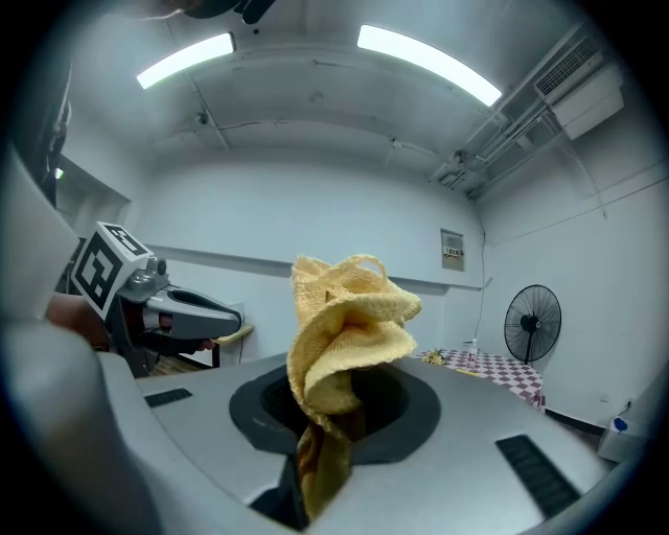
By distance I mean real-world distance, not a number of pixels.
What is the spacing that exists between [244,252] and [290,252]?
1.721 ft

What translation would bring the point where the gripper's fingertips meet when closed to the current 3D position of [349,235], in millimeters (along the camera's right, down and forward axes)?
(139, -414, 1650)

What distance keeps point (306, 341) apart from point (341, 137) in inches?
93.17

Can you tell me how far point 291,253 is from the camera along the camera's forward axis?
5.399 ft

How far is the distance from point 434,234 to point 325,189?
5.080ft

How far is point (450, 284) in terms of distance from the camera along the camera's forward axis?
1.871m

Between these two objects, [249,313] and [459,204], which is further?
[459,204]

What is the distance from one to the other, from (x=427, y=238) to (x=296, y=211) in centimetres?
167.7

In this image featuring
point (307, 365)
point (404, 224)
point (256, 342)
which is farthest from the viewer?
point (404, 224)

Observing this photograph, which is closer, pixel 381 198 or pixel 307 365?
pixel 307 365

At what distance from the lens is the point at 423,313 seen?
190.1 centimetres

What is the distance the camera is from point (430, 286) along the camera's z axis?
196.7 centimetres

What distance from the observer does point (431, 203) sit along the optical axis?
201.4cm

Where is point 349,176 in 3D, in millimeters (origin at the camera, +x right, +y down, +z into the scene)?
(152, -1195, 1889)

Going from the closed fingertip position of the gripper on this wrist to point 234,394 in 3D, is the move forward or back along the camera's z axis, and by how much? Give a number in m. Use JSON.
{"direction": "back", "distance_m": 0.065}

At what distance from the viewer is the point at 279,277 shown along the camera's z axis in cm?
174.7

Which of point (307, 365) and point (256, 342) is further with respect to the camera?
point (256, 342)

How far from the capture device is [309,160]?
1.866 m

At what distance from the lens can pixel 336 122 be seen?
1.533 m

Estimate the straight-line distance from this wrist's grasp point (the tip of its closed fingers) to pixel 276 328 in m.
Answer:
1.804

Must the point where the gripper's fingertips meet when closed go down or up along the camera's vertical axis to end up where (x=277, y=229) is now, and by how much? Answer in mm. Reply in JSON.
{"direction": "up", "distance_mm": 479}

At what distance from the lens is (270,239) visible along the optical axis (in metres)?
1.641

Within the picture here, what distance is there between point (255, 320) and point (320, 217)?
1387 millimetres

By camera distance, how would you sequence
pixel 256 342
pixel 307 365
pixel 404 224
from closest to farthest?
pixel 307 365 → pixel 256 342 → pixel 404 224

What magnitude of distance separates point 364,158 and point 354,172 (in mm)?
350

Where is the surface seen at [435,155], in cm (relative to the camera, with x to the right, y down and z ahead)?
(126.5, -146.4, 160.5)

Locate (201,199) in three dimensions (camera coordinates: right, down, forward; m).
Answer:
(-1.818, -0.913, 1.616)
